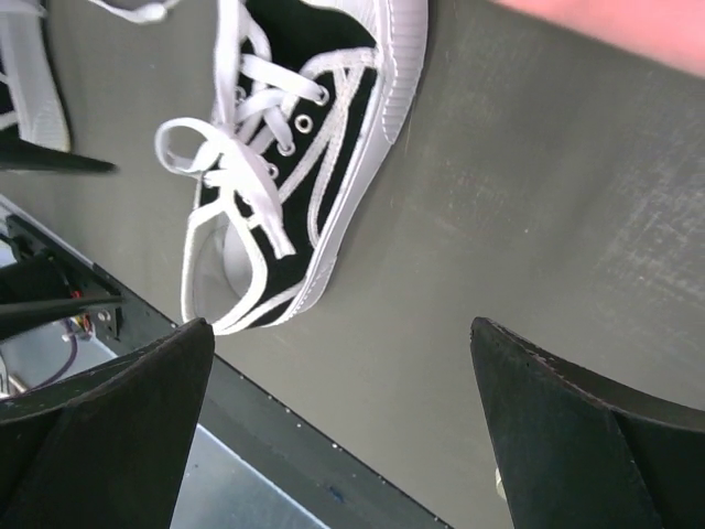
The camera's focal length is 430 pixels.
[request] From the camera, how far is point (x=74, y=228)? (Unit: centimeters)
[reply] About 46.2 cm.
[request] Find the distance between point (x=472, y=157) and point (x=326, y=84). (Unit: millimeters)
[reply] About 84 mm.
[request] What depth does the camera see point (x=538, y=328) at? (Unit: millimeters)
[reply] About 248 mm.
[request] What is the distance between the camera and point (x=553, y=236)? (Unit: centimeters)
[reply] About 22.3 cm.
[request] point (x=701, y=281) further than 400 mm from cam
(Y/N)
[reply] N.
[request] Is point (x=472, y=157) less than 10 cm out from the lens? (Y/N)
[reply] N.
